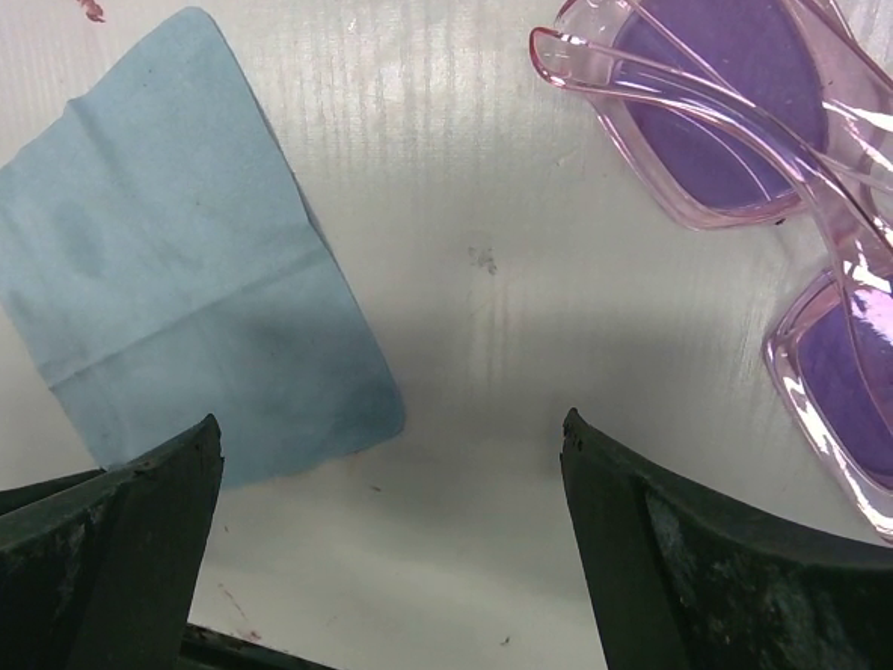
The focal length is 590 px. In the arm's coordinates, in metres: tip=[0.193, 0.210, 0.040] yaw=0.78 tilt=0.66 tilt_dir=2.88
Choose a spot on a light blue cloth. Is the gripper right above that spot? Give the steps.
Light blue cloth: at (160, 269)
Going straight down, the gripper lands at: (427, 399)
Offset right in the image ≈ -0.091 m
Offset up in the image ≈ 0.034 m
Image right, in the arm's axes = (cos(yaw), sin(yaw)) = (cos(0.78), sin(0.78)) = (0.711, 0.703)
Image up, in the arm's axes = (-sin(yaw), cos(yaw)) = (-0.703, 0.711)
Move = offset right · image right + offset up · image up = -0.091 · (0.711, 0.703) + 0.034 · (-0.703, 0.711) = (-0.089, -0.040) m
Goal = tip + move = (0.193, 0.210) + (-0.089, -0.040) = (0.104, 0.170) m
Distance to move = √((-0.089)² + (-0.040)²) = 0.098 m
Lined up (within 0.02 m)? 0.098 ≥ 0.02, so no
